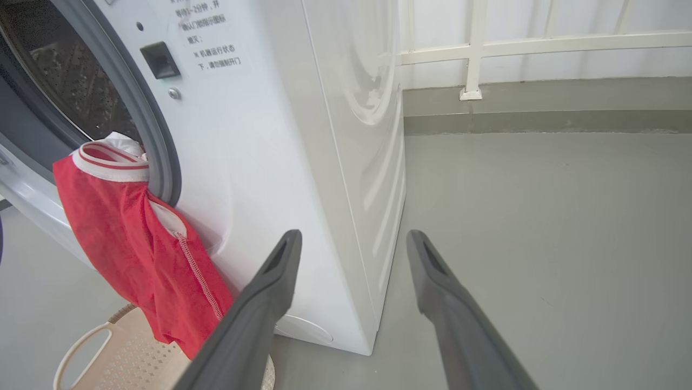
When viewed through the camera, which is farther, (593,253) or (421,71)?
(421,71)

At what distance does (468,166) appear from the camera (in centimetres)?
71.2

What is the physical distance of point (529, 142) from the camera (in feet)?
2.425

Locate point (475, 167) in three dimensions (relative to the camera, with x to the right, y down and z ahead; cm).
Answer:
(35.2, -7.6, 70.5)

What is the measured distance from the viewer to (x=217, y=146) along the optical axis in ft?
0.618

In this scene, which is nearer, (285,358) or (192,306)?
(192,306)

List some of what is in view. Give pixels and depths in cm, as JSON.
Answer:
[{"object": "clothes", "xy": [135, 243], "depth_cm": 30.4}, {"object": "machine", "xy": [324, 162], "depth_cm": 19.9}]

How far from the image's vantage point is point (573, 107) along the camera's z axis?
2.356 feet

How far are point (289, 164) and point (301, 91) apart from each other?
4.7 cm

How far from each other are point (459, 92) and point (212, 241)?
0.917m

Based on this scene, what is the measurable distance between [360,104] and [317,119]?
0.329ft

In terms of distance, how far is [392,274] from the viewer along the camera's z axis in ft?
1.684

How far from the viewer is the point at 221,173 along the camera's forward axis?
0.208 meters

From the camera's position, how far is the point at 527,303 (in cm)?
42.6

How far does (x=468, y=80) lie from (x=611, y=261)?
619 millimetres

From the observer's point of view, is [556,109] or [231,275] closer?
[231,275]

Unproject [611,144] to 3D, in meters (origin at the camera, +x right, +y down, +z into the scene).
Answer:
(0.708, -0.137, 0.668)

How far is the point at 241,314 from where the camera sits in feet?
0.217
